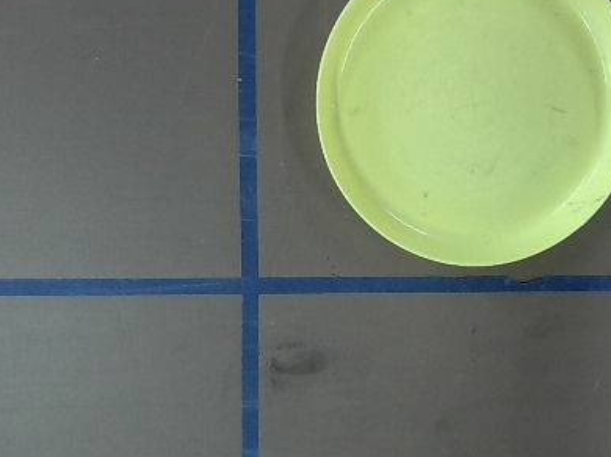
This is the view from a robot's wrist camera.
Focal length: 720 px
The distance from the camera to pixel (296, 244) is forty-three centimetres.
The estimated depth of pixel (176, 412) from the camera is forty-five centimetres.
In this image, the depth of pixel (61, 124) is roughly forty-two centimetres.
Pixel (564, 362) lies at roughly forty-four centimetres from the camera.
